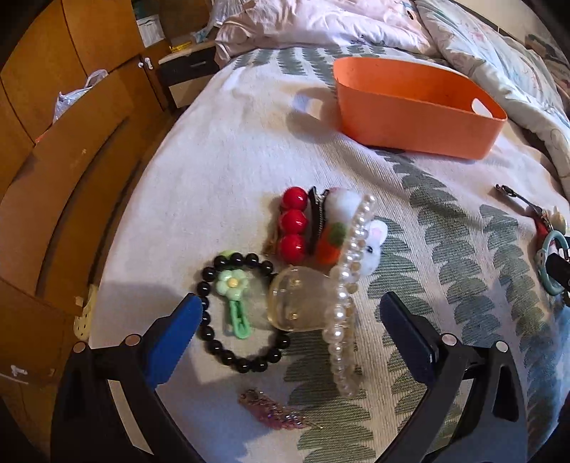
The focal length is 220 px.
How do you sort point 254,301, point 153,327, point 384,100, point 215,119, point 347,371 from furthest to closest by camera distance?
point 215,119, point 384,100, point 254,301, point 347,371, point 153,327

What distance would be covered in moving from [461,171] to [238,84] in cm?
35.5

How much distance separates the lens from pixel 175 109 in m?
1.131

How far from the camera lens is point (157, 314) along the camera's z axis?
0.419 feet

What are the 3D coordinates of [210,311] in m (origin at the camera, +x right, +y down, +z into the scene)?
(-0.047, 0.048, 0.123)

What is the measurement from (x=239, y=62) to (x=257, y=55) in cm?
5.1

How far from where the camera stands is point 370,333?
0.377 feet

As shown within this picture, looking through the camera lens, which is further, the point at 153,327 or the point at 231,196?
the point at 231,196

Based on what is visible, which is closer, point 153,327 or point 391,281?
point 153,327

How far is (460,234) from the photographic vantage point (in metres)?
0.139

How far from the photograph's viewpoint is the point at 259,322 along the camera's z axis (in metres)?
0.121

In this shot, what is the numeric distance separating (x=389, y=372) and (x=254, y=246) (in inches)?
4.68

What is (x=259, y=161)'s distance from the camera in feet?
0.617

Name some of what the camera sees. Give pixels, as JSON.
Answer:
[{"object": "black bead bracelet", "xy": [207, 333]}]

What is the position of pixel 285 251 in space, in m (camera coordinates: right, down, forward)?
(-0.001, 0.011, 0.129)

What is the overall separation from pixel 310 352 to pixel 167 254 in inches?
4.86

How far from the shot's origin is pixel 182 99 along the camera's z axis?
3.426 ft

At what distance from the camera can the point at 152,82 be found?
0.878 metres
